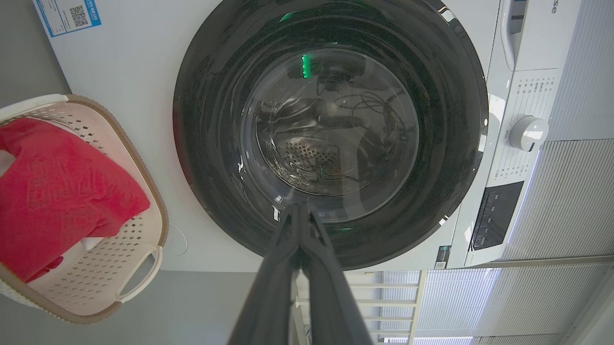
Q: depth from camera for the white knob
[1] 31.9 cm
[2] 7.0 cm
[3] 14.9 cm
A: [1] 31.9 cm
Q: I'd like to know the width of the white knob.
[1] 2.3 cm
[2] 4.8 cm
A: [2] 4.8 cm
